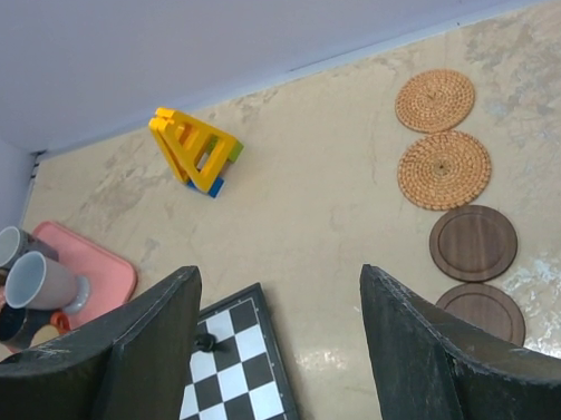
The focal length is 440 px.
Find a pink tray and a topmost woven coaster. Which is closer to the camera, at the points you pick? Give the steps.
Pink tray: pixel (110, 275), depth ≈ 70.5 cm
Topmost woven coaster: pixel (435, 100), depth ≈ 57.2 cm
Comparison: 57.2 < 70.5
Answer: topmost woven coaster
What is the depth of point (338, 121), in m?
0.63
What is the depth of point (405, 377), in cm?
9.4
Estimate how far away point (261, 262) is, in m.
0.60
